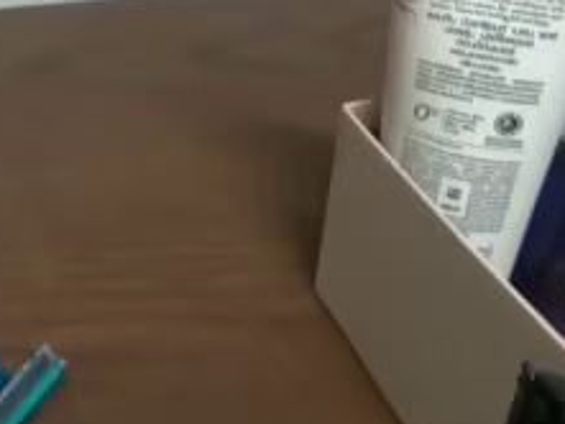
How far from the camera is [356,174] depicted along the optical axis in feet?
1.024

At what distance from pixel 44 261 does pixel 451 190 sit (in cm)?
17.8

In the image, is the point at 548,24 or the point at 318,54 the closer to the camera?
the point at 548,24

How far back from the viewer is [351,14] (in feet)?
2.003

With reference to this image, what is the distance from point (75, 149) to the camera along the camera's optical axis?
43.8 cm

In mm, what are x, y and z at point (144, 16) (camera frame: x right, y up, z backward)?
(-98, 140, -580)

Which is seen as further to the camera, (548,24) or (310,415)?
(310,415)

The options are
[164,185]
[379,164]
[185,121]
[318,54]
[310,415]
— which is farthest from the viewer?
[318,54]

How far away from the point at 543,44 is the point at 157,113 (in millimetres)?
258

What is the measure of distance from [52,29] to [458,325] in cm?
38.7

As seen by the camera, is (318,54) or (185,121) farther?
(318,54)

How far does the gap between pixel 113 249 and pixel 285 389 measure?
0.103 metres

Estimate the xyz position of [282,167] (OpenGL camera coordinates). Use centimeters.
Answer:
(-0.2, 2.4, -44.6)

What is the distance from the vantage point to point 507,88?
271 millimetres

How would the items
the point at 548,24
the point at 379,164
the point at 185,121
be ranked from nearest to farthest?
the point at 548,24, the point at 379,164, the point at 185,121

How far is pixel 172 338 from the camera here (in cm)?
33.9

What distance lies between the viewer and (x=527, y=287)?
347mm

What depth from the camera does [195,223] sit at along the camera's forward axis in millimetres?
400

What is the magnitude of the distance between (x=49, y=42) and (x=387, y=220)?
1.074ft

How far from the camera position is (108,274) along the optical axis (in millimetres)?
364

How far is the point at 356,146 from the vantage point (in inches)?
12.21

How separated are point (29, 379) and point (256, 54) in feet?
1.001

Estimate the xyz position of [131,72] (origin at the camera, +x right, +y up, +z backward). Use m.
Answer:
(-0.095, 0.087, -0.513)
